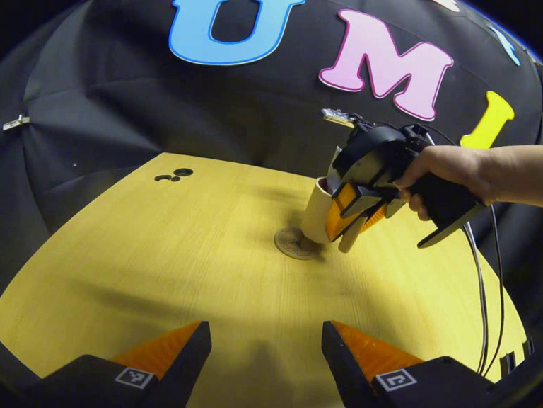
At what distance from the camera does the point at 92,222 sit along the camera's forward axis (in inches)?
13.19

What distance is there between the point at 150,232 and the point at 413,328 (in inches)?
19.08

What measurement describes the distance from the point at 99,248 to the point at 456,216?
48.0cm

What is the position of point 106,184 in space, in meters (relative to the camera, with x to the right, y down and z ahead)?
(-0.519, -0.086, 0.577)

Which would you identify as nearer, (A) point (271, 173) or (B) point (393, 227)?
(B) point (393, 227)

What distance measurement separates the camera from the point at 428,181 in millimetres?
194

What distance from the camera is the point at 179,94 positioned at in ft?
1.627

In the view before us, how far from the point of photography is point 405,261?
0.409 meters

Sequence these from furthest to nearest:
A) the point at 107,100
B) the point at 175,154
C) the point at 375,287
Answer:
the point at 175,154, the point at 107,100, the point at 375,287

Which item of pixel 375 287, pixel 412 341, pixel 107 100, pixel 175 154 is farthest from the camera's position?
pixel 175 154

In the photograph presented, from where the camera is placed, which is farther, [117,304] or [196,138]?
[196,138]

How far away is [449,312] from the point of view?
290 mm

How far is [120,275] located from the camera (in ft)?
0.854

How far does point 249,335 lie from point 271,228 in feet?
0.777

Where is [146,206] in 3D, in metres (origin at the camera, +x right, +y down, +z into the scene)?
(-0.254, 0.000, 0.412)

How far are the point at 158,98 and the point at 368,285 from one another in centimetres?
68.9

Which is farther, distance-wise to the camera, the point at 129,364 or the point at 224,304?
the point at 224,304

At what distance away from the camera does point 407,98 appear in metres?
0.469

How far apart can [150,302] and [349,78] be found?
65.1cm

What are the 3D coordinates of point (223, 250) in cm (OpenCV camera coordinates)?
(-7.8, 8.4, 35.4)

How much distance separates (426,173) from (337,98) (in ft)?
1.351

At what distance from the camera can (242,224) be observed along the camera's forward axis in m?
0.423

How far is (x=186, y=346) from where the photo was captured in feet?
0.311
